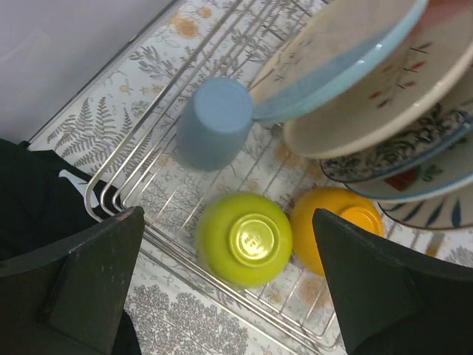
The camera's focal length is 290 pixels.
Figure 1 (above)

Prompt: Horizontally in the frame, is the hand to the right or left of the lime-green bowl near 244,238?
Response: Left

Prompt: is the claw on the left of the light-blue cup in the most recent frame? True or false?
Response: False

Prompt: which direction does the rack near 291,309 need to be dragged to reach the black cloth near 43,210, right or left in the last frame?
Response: Left

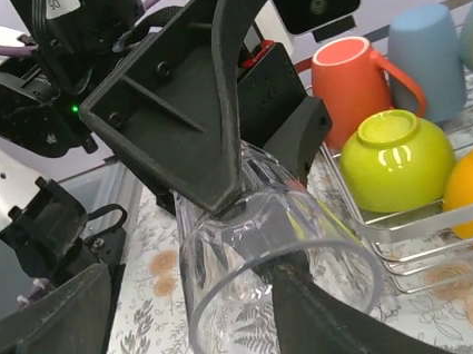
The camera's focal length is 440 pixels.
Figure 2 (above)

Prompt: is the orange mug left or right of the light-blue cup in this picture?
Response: Left

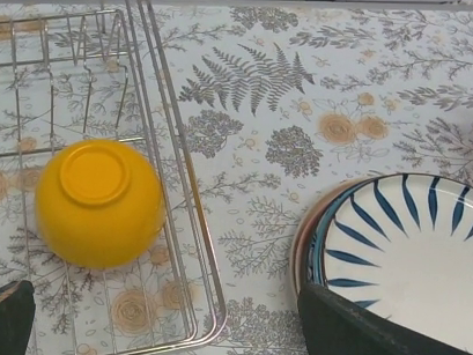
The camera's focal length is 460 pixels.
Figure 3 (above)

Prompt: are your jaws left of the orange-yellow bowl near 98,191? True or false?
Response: False

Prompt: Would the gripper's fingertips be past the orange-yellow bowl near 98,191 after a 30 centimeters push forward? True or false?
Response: True

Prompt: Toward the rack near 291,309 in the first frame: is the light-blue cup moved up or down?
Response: Down

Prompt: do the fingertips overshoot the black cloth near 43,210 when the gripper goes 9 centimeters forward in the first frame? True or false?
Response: True

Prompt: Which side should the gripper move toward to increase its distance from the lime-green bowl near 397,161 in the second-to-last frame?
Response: Left

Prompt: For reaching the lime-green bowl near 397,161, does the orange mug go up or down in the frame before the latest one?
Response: Down

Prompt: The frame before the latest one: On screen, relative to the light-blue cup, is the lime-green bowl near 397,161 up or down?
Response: Down

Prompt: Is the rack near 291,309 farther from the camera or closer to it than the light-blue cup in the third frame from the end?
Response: Farther

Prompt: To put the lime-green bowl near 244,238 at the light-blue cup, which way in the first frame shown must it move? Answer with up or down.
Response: Up

